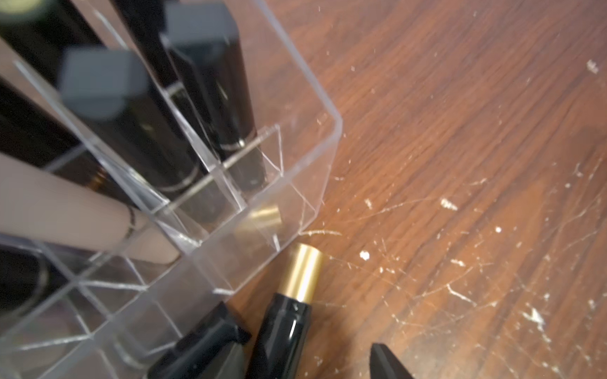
Out of the surface at x=356, y=140 and the surface at x=48, y=243, closest to the camera is the surface at x=48, y=243.
Out of the surface at x=342, y=112 and the surface at x=452, y=325, closest to the camera is the surface at x=452, y=325.
Out of the surface at x=479, y=146 and the surface at x=530, y=310, closest to the camera is the surface at x=530, y=310.
In this image, the depth of the surface at x=496, y=345 is roughly 4 inches.
Measured point to point, the surface at x=48, y=243 and the surface at x=530, y=310 are 8 inches apart.
The surface at x=479, y=146 lies at a distance from the surface at x=356, y=140 of about 3 inches.
Straight-line distance, the surface at x=496, y=345 to the surface at x=342, y=112: 6 inches.
